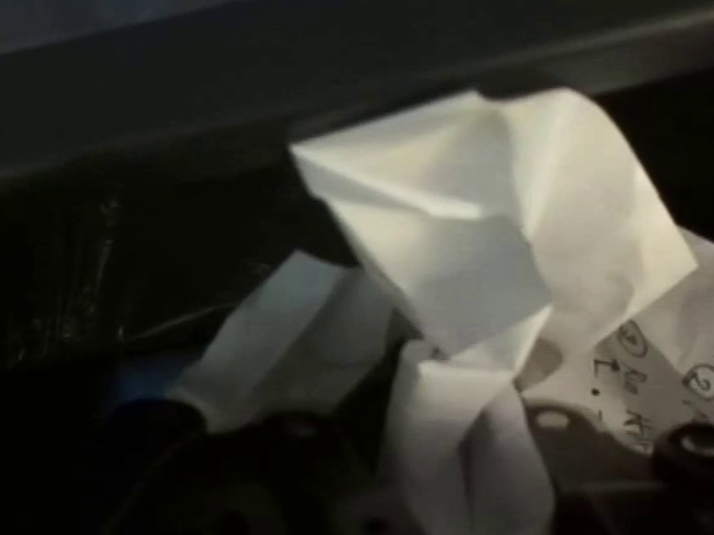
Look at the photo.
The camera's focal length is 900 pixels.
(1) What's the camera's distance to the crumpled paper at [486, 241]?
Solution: 126 millimetres
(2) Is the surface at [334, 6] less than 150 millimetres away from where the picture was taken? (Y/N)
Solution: Y
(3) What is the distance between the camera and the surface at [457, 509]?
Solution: 126 millimetres
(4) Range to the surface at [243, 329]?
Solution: 151 millimetres
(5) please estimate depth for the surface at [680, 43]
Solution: 109 millimetres
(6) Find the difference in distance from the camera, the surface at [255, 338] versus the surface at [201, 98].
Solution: 43 millimetres
